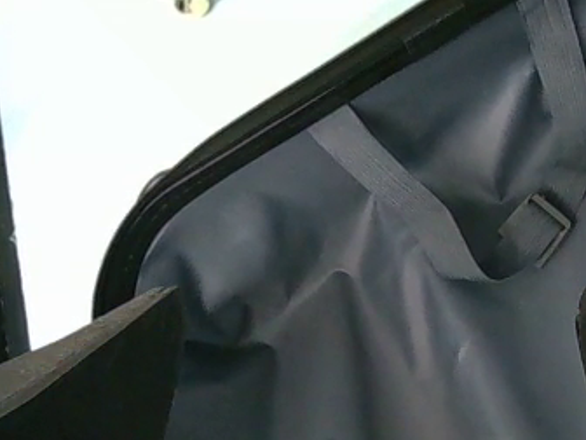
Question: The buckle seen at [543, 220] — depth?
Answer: 33.8 centimetres.

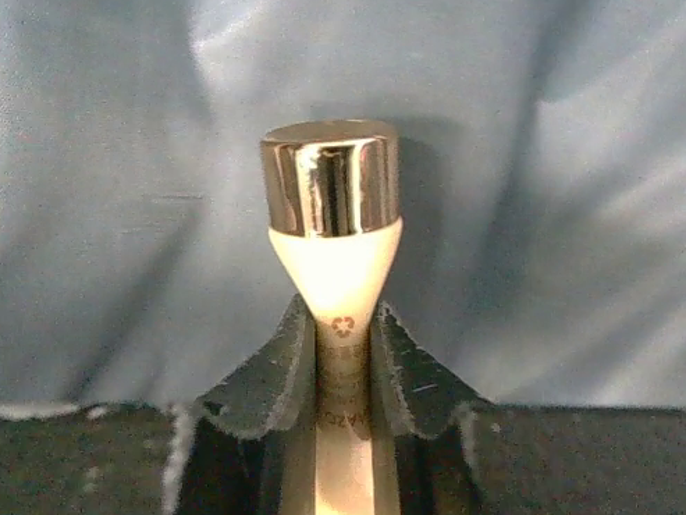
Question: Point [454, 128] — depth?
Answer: 17.4 centimetres.

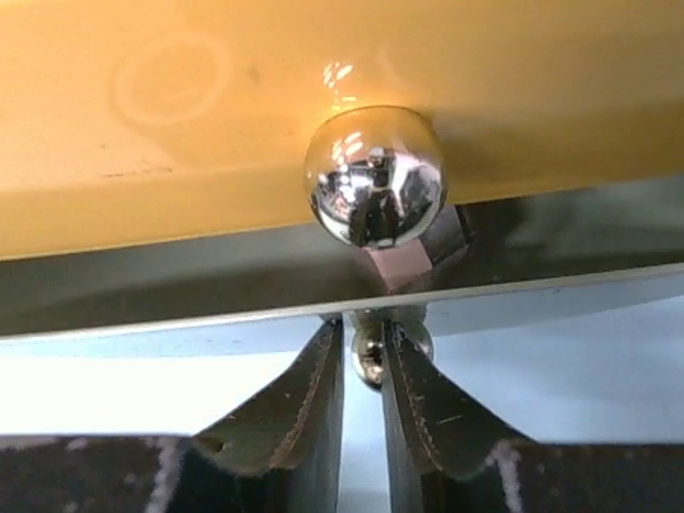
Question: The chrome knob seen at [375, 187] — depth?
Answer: 8.1 centimetres.

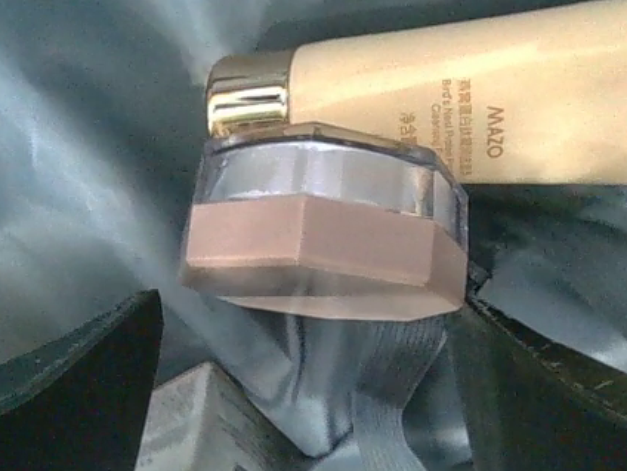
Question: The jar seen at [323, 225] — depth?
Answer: 12.0 centimetres.

